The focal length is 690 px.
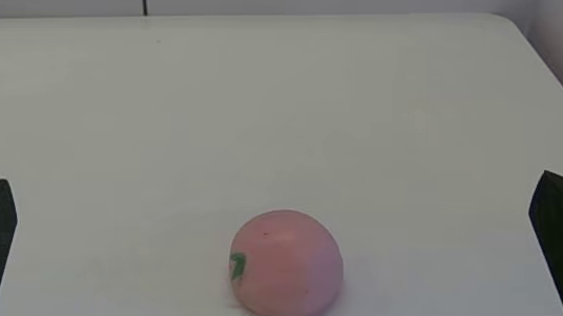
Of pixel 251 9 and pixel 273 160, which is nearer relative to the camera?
pixel 273 160

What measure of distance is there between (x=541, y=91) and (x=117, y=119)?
1.293 feet

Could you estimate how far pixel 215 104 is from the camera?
0.607m

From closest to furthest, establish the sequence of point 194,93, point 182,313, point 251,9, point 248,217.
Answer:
point 182,313 < point 248,217 < point 194,93 < point 251,9

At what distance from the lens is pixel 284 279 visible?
0.393 meters

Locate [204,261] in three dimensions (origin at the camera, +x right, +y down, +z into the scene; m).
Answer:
(-0.052, 0.068, 0.447)

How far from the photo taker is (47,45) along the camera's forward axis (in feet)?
2.217

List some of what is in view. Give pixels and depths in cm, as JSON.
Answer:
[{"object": "peach", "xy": [287, 265], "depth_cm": 39.4}]

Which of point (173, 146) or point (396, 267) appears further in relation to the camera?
point (173, 146)

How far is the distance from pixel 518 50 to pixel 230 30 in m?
0.295

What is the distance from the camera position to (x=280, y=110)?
60.8 cm

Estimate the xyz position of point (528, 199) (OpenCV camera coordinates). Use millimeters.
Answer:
(182, 32, 539)

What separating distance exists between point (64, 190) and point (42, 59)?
215 mm

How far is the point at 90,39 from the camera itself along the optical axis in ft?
2.278

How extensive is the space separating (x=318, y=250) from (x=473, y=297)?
11.6 centimetres

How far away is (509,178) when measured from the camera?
558 millimetres

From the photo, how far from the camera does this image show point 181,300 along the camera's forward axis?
1.367 ft

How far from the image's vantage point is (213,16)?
745 mm
